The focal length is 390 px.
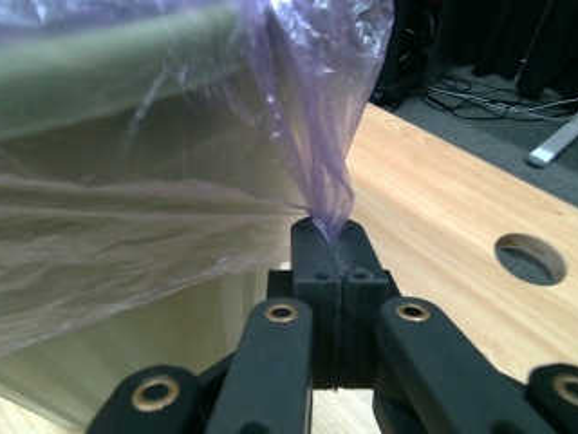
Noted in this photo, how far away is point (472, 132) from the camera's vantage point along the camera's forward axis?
1553 mm

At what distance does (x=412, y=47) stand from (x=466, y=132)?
1.325ft

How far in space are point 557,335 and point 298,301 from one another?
247 millimetres

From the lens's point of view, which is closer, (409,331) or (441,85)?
(409,331)

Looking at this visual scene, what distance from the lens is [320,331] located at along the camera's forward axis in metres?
0.077

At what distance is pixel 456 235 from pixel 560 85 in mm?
1834

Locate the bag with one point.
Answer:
(315, 109)

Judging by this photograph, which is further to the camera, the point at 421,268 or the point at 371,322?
the point at 421,268

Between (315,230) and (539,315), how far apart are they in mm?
227

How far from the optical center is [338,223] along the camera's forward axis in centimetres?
9.8

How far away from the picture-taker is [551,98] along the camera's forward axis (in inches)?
66.81

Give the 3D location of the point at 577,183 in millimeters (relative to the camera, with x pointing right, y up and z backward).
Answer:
(993, 115, -1341)

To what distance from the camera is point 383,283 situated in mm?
75

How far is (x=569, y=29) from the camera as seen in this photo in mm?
1540

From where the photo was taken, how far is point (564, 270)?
28.0 centimetres

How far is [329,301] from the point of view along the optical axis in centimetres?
7.6

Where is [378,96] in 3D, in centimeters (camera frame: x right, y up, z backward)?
(37.3, 50.2, -163.8)

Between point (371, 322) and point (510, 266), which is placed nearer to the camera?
point (371, 322)
